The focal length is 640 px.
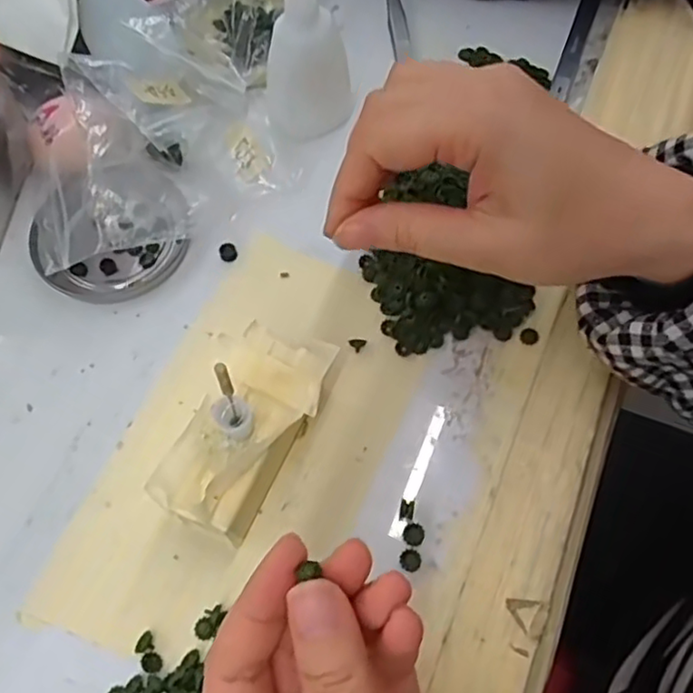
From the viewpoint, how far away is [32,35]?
0.347 m

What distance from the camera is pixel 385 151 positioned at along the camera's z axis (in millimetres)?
225

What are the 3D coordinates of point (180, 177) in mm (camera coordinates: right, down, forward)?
(-89, -91, 345)

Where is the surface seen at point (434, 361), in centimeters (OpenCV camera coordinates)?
(4.1, 0.7, 30.1)

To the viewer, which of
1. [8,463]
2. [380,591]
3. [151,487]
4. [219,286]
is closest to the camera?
[380,591]

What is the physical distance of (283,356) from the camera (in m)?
0.268

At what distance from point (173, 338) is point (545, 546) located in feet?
0.630

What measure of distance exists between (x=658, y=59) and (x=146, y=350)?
32.8 cm

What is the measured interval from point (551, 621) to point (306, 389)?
13.3cm

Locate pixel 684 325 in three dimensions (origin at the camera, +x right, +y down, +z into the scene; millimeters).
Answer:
(123, -8, 234)

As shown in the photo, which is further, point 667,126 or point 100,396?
point 667,126

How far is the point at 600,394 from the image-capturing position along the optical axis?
0.292 meters

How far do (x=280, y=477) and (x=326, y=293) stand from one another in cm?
9.3

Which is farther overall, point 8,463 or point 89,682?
point 8,463

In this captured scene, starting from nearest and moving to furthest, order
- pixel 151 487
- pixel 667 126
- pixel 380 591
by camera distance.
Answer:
pixel 380 591, pixel 151 487, pixel 667 126

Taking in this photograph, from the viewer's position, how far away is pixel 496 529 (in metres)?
0.268

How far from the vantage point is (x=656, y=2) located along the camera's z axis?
385mm

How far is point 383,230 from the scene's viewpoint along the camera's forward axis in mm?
243

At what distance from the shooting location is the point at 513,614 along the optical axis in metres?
0.254

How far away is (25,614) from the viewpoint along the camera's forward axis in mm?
260

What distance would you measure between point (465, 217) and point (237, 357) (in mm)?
109

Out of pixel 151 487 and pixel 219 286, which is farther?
pixel 219 286

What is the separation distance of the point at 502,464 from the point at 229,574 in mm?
124
